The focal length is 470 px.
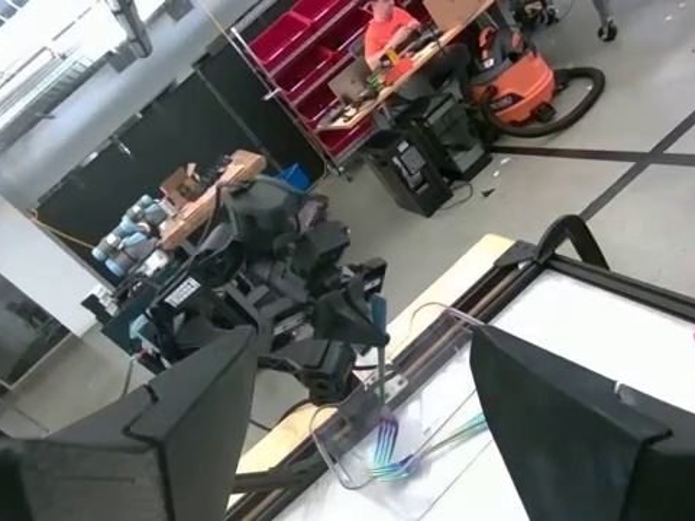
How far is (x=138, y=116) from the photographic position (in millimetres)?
4066

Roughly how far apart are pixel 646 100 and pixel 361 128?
189.5cm

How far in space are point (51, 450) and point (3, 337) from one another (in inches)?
209.80

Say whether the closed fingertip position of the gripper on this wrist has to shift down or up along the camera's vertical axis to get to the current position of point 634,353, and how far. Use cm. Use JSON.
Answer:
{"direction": "down", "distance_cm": 8.8}

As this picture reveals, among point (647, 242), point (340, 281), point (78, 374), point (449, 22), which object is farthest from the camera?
point (78, 374)

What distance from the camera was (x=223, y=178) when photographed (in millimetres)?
2800

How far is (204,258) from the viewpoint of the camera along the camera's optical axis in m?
0.545

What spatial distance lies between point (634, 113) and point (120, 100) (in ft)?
13.172

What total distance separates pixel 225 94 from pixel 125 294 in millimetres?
2388

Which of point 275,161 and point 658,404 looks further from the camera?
point 275,161

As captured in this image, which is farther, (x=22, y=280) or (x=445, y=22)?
(x=22, y=280)

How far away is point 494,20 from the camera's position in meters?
3.065

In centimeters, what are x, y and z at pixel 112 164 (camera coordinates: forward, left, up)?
(406.8, 212.4, 86.7)

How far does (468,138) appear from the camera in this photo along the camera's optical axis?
10.377 feet

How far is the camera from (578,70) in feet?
10.037

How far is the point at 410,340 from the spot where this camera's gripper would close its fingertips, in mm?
708

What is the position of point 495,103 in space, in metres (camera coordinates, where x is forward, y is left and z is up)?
(2.990, -0.922, 0.984)

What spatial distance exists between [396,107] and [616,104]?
1.279 meters

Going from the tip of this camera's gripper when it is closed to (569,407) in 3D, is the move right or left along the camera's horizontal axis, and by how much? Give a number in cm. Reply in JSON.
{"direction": "right", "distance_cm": 3.1}

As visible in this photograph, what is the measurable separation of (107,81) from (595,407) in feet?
16.173

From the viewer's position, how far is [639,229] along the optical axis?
1.878 m

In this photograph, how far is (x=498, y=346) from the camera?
0.311 feet

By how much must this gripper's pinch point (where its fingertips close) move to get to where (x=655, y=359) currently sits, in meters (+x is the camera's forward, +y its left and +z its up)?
(0.426, -0.336, -0.091)

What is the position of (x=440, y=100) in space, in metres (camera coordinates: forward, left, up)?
(3.022, -0.588, 1.019)

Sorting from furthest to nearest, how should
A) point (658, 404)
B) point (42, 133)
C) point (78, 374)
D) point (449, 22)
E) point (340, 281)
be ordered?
point (78, 374) > point (42, 133) > point (449, 22) > point (340, 281) > point (658, 404)

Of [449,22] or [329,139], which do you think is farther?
[329,139]

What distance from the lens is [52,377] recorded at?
4983 millimetres
